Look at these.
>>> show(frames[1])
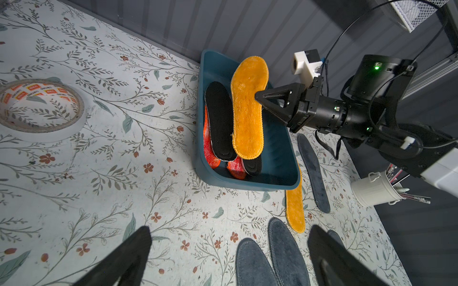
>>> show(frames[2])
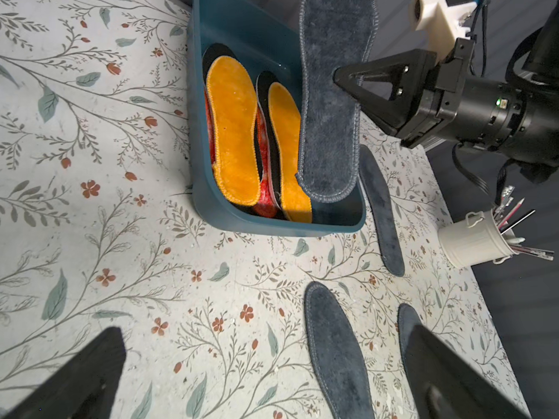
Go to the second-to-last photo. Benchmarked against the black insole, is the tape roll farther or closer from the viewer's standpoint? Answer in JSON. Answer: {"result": "closer"}
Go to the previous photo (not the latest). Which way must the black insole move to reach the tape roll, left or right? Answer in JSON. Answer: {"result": "left"}
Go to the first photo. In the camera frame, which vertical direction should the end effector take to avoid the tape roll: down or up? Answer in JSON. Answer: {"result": "down"}
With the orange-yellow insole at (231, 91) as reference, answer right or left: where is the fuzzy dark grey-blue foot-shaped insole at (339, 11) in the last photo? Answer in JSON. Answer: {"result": "right"}
